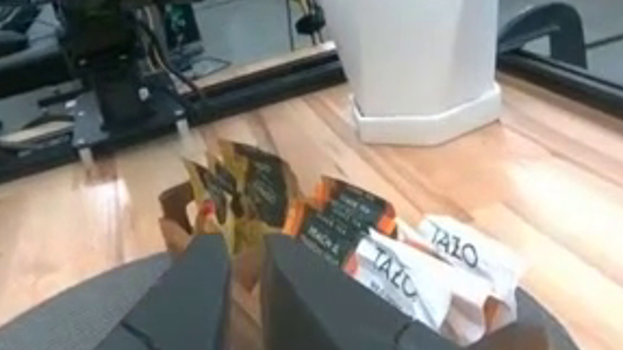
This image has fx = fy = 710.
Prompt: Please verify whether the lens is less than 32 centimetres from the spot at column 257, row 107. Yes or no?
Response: No

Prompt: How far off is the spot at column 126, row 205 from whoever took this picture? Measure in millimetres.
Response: ~601 millimetres

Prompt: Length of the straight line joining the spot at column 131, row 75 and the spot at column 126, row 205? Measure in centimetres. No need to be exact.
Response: ~18 centimetres

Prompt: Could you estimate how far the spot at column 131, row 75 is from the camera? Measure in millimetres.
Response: ~722 millimetres

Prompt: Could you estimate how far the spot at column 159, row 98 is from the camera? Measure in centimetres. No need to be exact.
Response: ~76 centimetres

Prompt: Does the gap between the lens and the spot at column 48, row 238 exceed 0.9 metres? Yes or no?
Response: No

